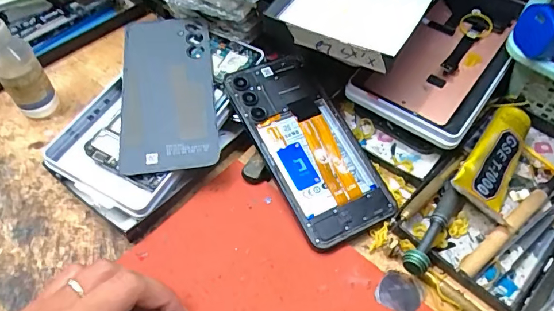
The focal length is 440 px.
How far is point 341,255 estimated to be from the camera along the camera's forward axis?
32.3cm

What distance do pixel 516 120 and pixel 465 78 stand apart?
2.08 inches

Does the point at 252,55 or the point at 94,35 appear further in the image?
the point at 94,35

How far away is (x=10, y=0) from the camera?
43.0cm

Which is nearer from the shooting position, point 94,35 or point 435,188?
point 435,188

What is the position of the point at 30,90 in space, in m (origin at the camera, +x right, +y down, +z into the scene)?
(-0.205, -0.054, 0.368)

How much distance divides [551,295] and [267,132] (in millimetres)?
231

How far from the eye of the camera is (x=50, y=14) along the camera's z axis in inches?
17.62

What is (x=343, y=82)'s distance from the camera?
0.38m

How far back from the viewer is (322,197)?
33.7 cm

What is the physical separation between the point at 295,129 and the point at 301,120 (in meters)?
0.01

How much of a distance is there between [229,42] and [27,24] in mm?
208

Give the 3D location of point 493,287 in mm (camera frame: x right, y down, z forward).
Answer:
(151, 92, 310)

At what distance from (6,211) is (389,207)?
0.30 m

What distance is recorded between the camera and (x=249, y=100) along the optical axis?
364mm

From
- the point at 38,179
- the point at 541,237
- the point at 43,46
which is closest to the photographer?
the point at 541,237

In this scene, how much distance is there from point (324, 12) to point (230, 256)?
22.5cm

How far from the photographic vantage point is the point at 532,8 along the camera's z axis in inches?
12.72

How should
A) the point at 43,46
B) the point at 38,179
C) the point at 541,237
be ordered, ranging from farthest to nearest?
the point at 43,46, the point at 38,179, the point at 541,237

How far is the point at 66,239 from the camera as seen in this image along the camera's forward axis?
0.33 m

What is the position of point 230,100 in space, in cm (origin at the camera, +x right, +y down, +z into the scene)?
(-3.8, -4.6, 36.7)

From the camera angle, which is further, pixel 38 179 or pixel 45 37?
pixel 45 37

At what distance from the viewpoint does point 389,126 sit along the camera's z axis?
1.205 ft
